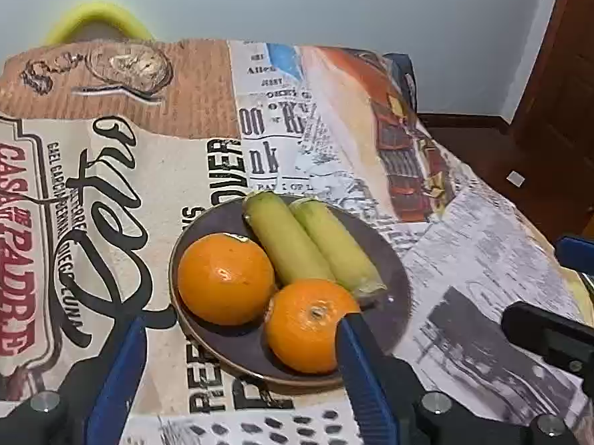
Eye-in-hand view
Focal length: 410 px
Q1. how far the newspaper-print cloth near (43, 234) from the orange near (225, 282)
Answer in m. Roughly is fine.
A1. around 0.19 m

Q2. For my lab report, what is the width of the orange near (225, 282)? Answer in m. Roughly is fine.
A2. around 0.07 m

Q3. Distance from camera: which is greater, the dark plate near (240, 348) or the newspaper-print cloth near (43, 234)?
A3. the newspaper-print cloth

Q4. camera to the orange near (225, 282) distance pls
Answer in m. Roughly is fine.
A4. around 0.26 m

